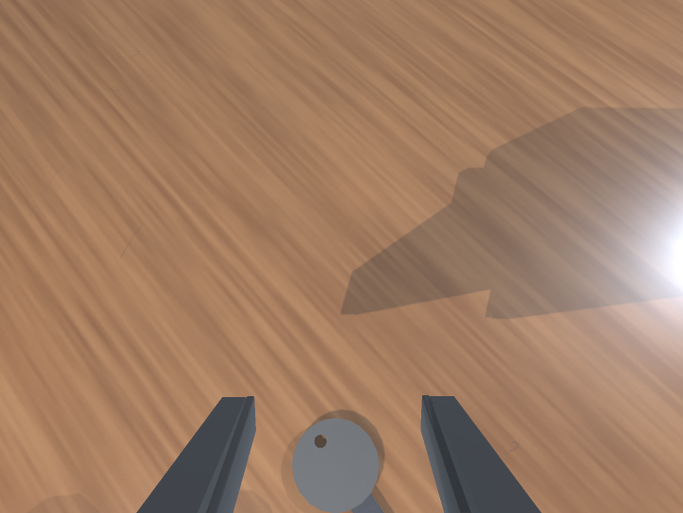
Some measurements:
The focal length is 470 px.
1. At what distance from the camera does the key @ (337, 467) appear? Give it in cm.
Around 14.9cm
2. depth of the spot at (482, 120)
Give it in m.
Around 0.196m
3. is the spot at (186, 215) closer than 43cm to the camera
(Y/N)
Y
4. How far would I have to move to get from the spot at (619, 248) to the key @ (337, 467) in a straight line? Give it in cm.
Around 12.8cm
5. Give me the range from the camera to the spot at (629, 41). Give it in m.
Around 0.207m
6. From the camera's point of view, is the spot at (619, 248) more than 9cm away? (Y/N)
Y
